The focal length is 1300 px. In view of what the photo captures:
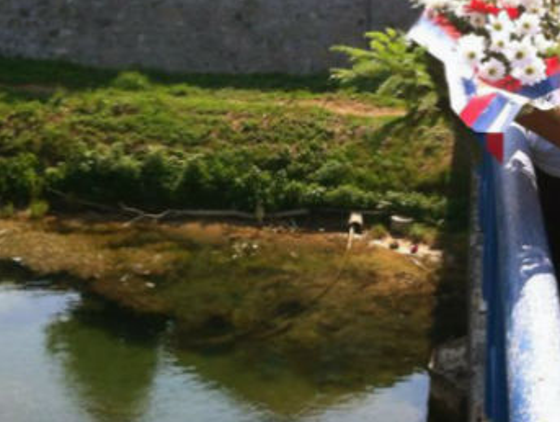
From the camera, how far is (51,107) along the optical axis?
16150 mm

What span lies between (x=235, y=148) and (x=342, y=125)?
1.37m

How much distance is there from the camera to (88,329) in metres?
10.9

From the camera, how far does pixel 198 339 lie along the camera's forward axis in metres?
10.6

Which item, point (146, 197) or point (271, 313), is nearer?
point (271, 313)

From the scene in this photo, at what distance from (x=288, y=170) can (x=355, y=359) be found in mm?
4867

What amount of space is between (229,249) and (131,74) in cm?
594

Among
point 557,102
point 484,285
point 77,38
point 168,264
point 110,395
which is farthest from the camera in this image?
point 77,38

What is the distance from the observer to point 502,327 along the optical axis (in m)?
3.04

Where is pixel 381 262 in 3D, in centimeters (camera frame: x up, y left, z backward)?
(-49, -97, -1255)

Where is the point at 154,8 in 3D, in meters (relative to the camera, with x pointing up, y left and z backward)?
(3.02, 1.88, -19.39)

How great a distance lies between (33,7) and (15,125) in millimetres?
4119

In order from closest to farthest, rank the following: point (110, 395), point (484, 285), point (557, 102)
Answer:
point (557, 102) → point (484, 285) → point (110, 395)

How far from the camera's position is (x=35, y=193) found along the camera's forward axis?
48.1 ft

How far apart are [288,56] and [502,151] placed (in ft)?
55.8

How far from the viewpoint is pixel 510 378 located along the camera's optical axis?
2049mm

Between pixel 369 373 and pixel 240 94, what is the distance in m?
8.48

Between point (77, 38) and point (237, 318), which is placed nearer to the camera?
point (237, 318)

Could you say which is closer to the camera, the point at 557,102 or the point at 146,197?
the point at 557,102

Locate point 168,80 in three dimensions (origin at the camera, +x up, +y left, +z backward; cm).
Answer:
(184, 157, -1843)

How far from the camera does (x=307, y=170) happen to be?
571 inches

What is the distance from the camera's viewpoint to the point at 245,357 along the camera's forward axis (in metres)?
10.1

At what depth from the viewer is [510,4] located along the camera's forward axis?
107 inches
